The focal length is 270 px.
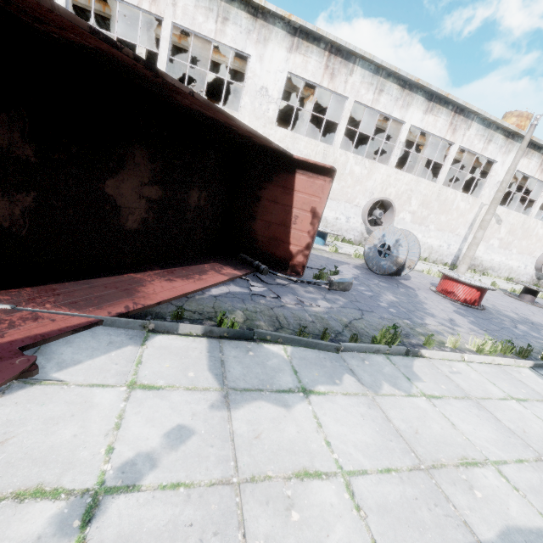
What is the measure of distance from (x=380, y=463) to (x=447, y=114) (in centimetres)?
2089

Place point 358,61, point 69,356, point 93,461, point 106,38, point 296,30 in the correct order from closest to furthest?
point 93,461 → point 106,38 → point 69,356 → point 296,30 → point 358,61

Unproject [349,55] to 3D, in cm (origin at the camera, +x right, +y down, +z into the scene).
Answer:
(414, -1152, 1448)

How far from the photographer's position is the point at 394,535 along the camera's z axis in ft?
7.01

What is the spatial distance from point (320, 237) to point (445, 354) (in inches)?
388

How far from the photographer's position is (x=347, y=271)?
10.7 meters

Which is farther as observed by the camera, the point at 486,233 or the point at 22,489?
the point at 486,233

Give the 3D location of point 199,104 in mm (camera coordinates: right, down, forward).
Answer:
(-1016, -2363, 3848)

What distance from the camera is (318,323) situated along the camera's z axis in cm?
543

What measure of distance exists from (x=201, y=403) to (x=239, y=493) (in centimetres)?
93

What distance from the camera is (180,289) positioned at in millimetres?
4922

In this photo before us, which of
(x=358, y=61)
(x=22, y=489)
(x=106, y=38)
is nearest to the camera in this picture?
(x=22, y=489)

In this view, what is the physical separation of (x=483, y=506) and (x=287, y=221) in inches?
248

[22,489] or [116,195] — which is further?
[116,195]

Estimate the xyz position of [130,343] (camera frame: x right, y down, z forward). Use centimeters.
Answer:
(-175, 89, 336)

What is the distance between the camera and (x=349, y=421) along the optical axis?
3160 millimetres

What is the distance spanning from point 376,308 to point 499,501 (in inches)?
189

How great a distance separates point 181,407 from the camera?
2727 millimetres

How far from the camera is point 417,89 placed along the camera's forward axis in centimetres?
1595

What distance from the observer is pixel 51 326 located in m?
3.14

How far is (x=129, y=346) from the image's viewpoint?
3.30 m

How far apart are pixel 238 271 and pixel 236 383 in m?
3.80

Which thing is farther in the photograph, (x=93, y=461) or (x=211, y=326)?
(x=211, y=326)
